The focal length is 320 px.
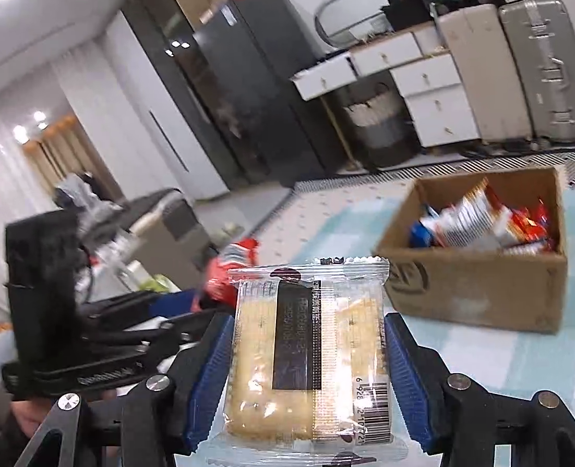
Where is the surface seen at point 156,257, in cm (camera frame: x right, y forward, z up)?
(-69.6, 160.3, -12.4)

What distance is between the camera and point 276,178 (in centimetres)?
293.7

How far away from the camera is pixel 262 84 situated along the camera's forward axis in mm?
2288

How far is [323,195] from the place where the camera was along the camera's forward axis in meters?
2.334

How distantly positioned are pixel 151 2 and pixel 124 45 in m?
0.827

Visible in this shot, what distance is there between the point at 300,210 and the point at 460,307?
2045mm

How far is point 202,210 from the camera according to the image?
3.800 m

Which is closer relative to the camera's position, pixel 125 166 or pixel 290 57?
pixel 290 57

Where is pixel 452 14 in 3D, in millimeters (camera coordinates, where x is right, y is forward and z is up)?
(825, 1202, 1140)

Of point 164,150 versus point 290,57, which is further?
point 164,150

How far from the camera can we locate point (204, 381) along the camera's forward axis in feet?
0.268

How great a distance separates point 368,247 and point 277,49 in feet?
6.999

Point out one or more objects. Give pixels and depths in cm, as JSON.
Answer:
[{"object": "box", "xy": [475, 293], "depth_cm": 28.7}, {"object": "cracker pack", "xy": [308, 350], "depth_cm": 11.3}]

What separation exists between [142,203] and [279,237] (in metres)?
1.048

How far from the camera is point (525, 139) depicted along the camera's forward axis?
4.515 feet

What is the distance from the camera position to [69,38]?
272.5 centimetres

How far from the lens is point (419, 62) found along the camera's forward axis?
1.528 meters

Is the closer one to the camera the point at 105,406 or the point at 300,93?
the point at 105,406
